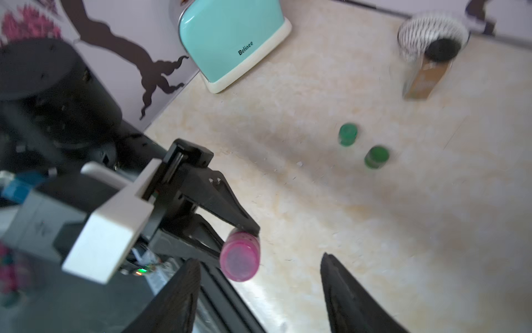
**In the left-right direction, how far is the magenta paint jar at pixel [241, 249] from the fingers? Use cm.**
1.6 cm to the left, more or less.

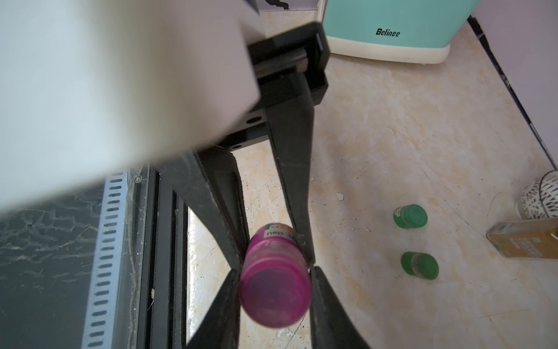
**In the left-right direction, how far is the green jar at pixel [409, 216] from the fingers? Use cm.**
21.2 cm to the right, more or less.

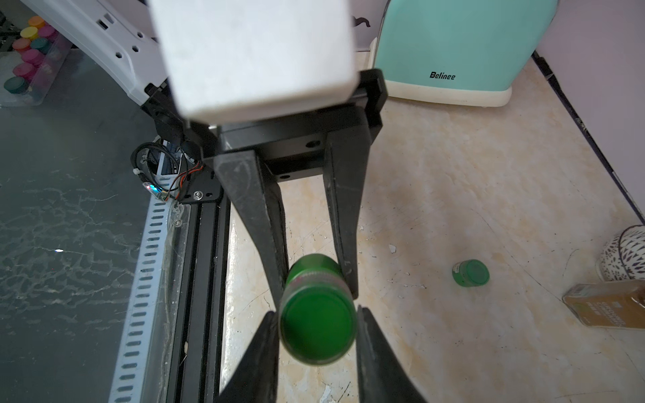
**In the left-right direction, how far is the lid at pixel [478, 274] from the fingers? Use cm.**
22.5 cm to the right, more or less.

